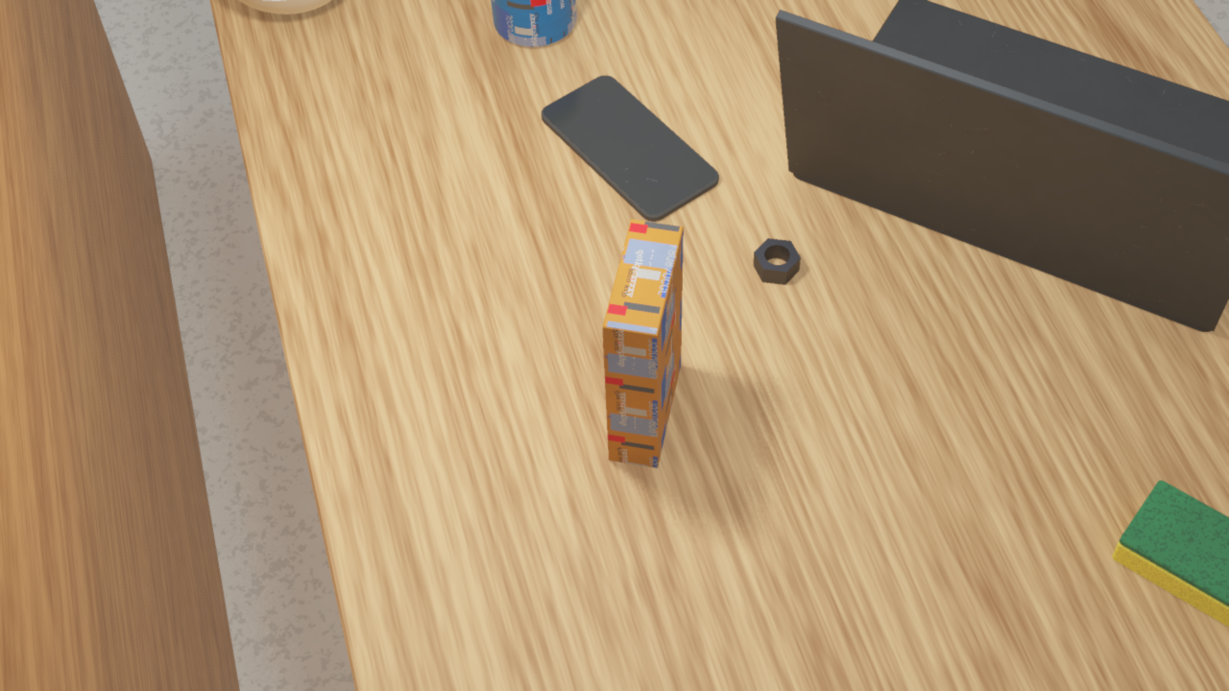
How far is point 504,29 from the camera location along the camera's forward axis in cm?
146.0

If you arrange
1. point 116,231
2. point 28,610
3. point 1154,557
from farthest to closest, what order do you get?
point 116,231, point 1154,557, point 28,610

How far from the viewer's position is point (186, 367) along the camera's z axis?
206.0cm

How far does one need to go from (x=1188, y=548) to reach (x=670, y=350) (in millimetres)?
378

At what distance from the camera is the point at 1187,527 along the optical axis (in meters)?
1.135

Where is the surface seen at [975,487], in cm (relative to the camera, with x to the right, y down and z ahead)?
(26.1, 10.2, 119.1)

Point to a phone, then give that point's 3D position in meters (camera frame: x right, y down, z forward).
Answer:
[630,148], at (0.013, -0.165, 1.385)

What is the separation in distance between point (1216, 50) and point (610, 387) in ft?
2.234

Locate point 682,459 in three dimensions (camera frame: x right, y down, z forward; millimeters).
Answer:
(50, 83, 1211)

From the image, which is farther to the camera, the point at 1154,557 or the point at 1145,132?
the point at 1145,132

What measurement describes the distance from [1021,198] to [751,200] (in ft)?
0.763

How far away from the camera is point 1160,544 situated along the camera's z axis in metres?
1.128

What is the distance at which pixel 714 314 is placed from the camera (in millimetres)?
1290

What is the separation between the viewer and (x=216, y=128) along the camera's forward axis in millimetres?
2304

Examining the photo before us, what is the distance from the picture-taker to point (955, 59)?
1434 millimetres

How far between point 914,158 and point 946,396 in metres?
0.181

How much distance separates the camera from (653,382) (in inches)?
44.06

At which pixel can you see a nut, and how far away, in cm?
[778, 252], 131.5 cm

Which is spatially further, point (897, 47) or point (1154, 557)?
point (897, 47)
